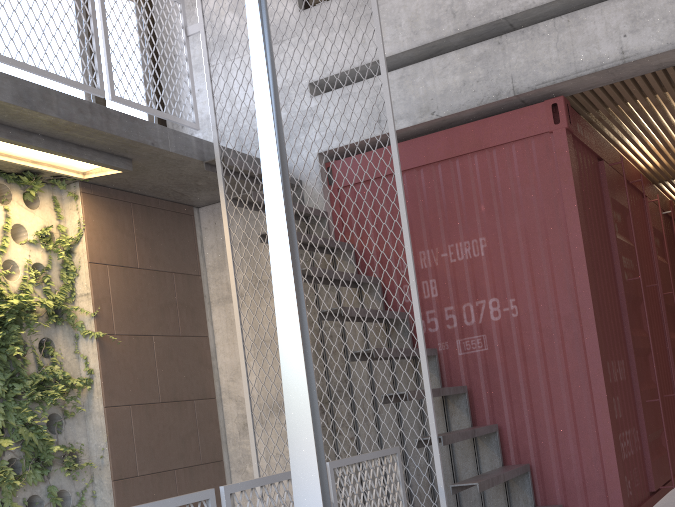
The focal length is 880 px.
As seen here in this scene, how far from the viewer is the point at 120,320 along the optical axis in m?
6.31

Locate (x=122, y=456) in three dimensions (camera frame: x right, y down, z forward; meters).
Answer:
(-1.48, 1.40, 6.03)

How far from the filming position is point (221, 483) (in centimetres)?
687

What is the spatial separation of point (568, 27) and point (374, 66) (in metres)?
1.52

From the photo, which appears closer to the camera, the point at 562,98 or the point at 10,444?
the point at 10,444

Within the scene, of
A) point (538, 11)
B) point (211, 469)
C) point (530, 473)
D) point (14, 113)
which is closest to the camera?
point (14, 113)

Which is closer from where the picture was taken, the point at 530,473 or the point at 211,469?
the point at 530,473

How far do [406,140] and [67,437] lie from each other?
328 centimetres

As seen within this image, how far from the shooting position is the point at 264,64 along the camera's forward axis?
96.3 inches

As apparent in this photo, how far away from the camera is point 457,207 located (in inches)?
251

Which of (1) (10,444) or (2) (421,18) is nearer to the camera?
(1) (10,444)

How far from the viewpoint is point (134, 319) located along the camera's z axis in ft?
21.1

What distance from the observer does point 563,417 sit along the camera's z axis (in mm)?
5835

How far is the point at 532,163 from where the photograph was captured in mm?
6140

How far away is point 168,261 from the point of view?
22.7ft

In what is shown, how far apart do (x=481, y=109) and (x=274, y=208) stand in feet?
13.8

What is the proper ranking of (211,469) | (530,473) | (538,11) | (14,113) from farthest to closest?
1. (211,469)
2. (538,11)
3. (530,473)
4. (14,113)

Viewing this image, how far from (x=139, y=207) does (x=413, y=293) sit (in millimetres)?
2512

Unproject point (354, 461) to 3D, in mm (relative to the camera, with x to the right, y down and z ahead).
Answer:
(91, 1131, 4689)

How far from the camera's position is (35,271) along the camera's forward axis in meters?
5.98

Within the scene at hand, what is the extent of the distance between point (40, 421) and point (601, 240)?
13.5ft

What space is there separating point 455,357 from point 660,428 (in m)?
2.11

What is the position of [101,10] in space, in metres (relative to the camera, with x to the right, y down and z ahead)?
(-1.43, -1.46, 5.60)
